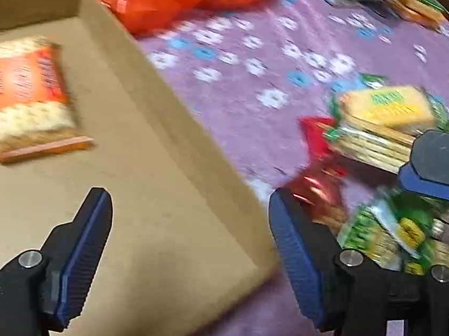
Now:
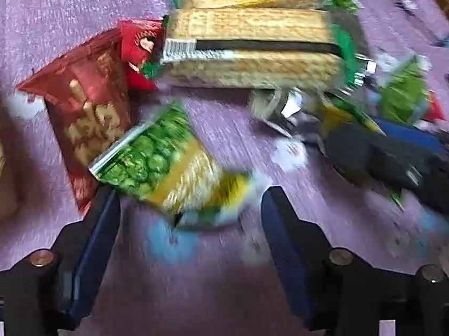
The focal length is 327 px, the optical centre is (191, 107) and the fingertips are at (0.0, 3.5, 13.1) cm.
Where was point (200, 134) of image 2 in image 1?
[381, 223]
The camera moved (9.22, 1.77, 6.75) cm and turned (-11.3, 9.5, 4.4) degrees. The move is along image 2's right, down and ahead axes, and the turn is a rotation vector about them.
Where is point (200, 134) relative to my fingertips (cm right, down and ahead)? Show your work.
Same point in image 1: (381, 223)
Lens distortion: too large to triangulate
Depth by eye ≈ 17.0 cm
Right of the camera = (x − centre x) × depth / focal length = (200 − 191) × 17.0 / 327 = 0.5 cm
Down from the camera = (y − centre y) × depth / focal length = (134 − 107) × 17.0 / 327 = 1.4 cm
Offset = (right, down, depth) − fingertips = (0.5, 1.4, 17.0) − (0.0, 3.5, 13.1) = (0.5, -2.1, 3.9) cm
Would closing now pinch that exact spot? no
